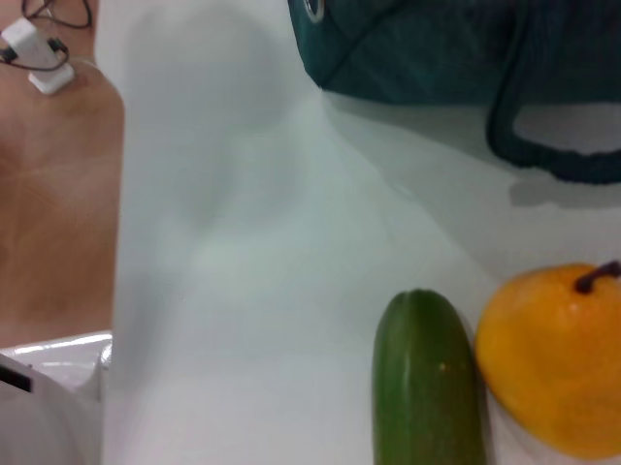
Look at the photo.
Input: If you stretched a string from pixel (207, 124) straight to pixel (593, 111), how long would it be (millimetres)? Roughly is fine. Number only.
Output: 221
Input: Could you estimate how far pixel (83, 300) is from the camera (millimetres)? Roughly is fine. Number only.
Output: 1459
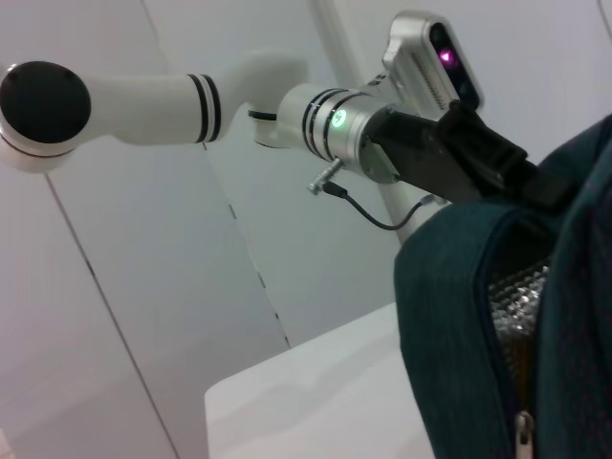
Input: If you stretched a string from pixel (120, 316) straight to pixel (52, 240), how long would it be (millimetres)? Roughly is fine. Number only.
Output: 243
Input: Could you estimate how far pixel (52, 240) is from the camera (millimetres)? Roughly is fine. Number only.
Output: 1401
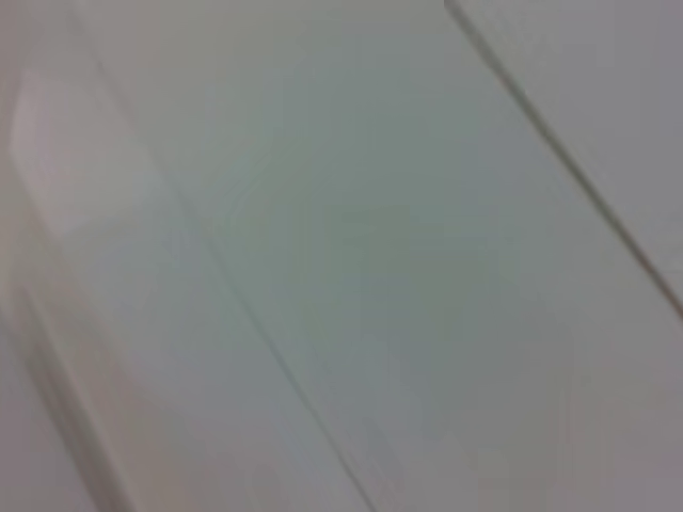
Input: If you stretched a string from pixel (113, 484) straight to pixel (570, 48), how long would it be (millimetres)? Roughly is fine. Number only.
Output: 1042
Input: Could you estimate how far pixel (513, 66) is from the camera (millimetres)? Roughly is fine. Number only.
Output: 403
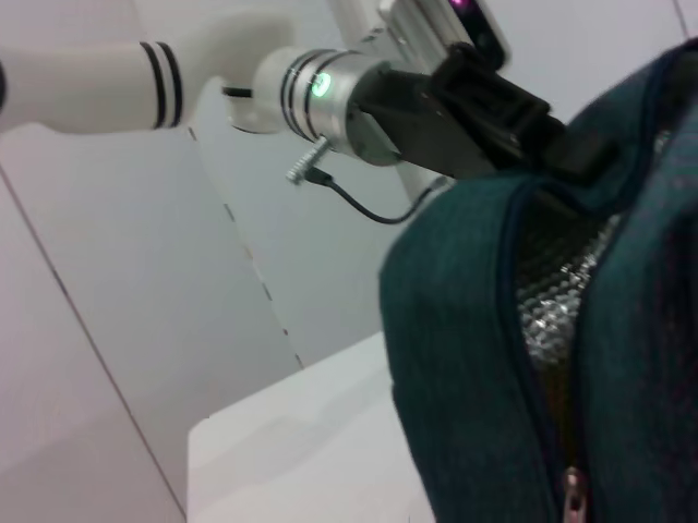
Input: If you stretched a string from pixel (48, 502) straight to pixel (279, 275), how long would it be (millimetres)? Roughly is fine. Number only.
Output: 669
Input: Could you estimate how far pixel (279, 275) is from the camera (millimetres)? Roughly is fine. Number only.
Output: 1425
